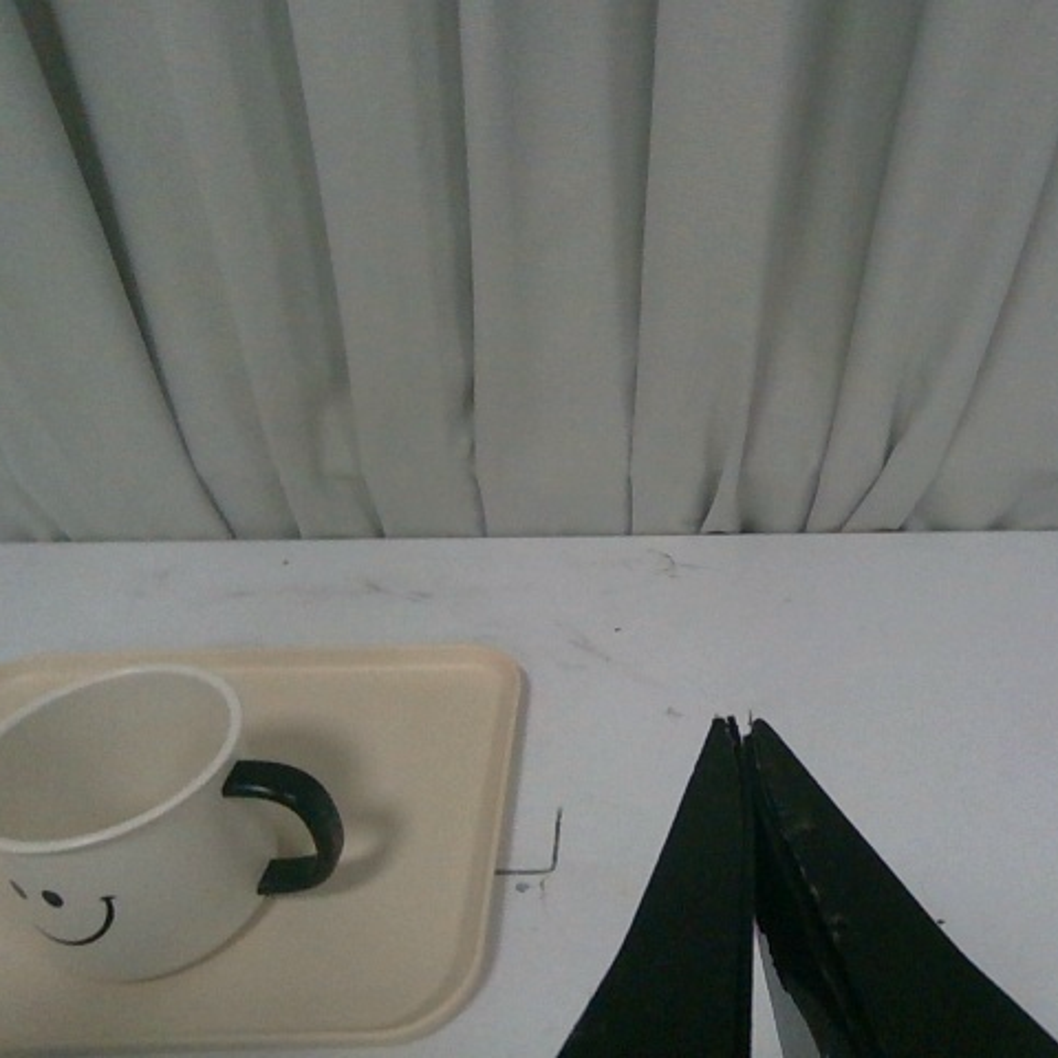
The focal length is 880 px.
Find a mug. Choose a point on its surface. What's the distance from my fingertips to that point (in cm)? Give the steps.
Where the fingertips would meet: pixel (702, 736), depth ~ 10.0 cm
Mug: pixel (106, 794), depth ~ 36.4 cm
Ahead = object depth - fingertip depth = 36.4 - 10.0 = 26.4 cm
Right of the fingertips ~ -22.8 cm
Down from the fingertips ~ 8.4 cm
Straight-line distance = sqrt(ahead**2 + right**2 + down**2) = sqrt(26.4**2 + (-22.8)**2 + 8.4**2) = 35.9 cm
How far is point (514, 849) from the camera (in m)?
0.393
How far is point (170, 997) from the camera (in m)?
0.332
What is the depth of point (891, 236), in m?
0.471
